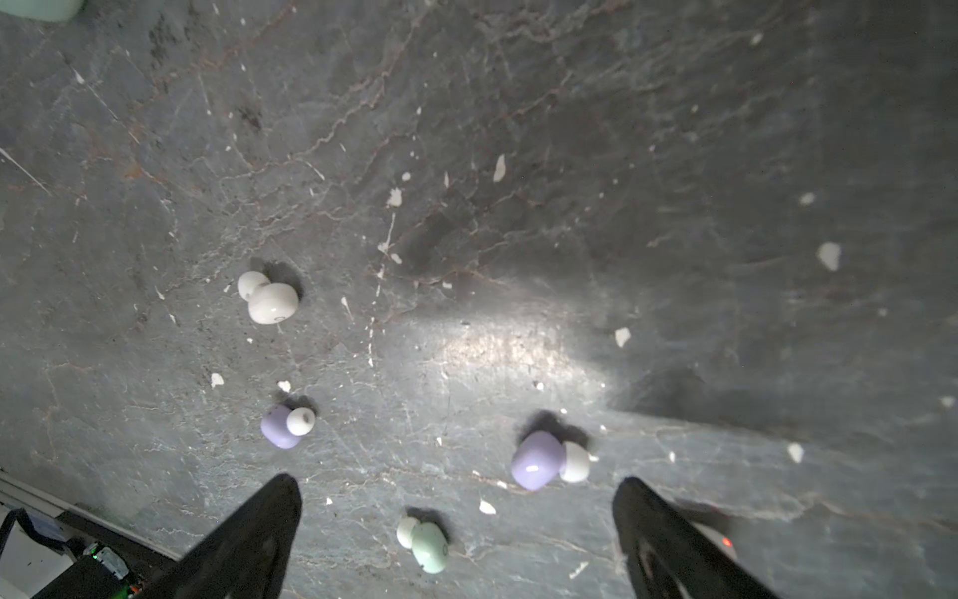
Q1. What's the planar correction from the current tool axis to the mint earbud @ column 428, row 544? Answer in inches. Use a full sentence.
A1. In the plane normal to the approach direction, the tool must move to align with the mint earbud @ column 428, row 544 by 0.5 inches to the left and 3.1 inches down.

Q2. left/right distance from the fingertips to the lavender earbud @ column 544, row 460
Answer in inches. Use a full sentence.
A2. The sideways correction needed to align the end effector with the lavender earbud @ column 544, row 460 is 1.2 inches to the right.

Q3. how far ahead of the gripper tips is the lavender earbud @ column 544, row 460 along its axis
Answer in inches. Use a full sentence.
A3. Looking down the gripper's axis, the fingertips are behind the lavender earbud @ column 544, row 460 by 0.8 inches.

